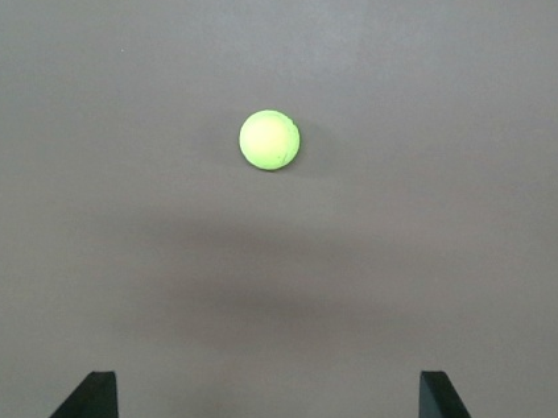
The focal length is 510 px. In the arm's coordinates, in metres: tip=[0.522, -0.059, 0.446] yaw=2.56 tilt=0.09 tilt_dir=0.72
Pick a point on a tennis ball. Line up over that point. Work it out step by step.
Tennis ball: at (269, 140)
Spot straight below the gripper: (302, 172)
Offset right in the image ≈ -0.034 m
Offset up in the image ≈ 0.042 m
Image right, in the arm's axes = (cos(yaw), sin(yaw)) = (cos(2.56), sin(2.56)) = (-0.836, 0.549)
Image up, in the arm's axes = (-sin(yaw), cos(yaw)) = (-0.549, -0.836)
Move = offset right · image right + offset up · image up = -0.034 · (-0.836, 0.549) + 0.042 · (-0.549, -0.836) = (0.005, -0.054) m
Goal = tip + move = (0.522, -0.059) + (0.005, -0.054) = (0.527, -0.113) m
Distance to move = √(0.005² + (-0.054)²) = 0.054 m
Lined up already (within 0.02 m)? 0.054 ≥ 0.02, so no
